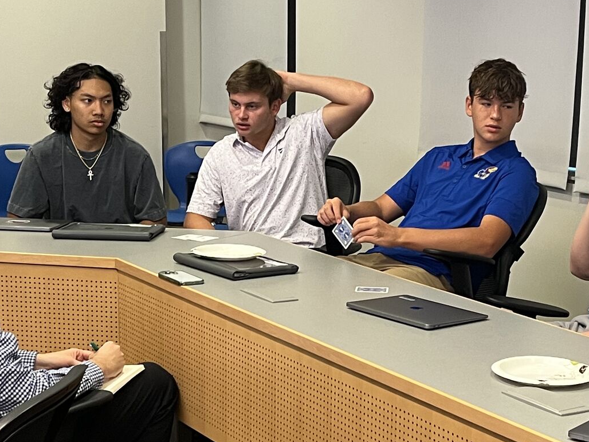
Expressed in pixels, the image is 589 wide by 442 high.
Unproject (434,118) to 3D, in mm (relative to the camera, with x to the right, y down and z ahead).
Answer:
(578, -425, 4632)

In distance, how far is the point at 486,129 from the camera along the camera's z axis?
3.51 metres

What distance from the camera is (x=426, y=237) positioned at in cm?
343

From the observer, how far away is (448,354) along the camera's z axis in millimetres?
2171

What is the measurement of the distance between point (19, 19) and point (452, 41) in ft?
7.15

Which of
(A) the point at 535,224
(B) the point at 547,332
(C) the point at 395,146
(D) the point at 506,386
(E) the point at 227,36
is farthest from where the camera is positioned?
(E) the point at 227,36

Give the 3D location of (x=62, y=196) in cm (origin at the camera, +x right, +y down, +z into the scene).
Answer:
(-80, -8, 391)

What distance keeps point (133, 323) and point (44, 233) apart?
2.02 feet

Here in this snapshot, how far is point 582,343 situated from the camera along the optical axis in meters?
2.27

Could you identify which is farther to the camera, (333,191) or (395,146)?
(395,146)

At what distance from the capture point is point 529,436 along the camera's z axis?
1731mm

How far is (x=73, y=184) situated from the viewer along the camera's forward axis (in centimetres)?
390

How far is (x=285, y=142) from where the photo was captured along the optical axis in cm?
376

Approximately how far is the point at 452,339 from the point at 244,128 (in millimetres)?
1593

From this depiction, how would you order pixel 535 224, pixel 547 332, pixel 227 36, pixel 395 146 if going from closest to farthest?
pixel 547 332 < pixel 535 224 < pixel 395 146 < pixel 227 36

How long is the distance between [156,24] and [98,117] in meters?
2.08

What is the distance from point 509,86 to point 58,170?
1.56 meters

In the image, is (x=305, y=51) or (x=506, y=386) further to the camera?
(x=305, y=51)

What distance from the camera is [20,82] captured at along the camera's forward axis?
546cm

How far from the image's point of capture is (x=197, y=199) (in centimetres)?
384

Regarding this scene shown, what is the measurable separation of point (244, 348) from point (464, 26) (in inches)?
89.7

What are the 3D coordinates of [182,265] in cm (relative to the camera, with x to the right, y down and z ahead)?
(-30, 12, 302)

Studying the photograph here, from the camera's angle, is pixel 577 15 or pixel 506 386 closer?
pixel 506 386
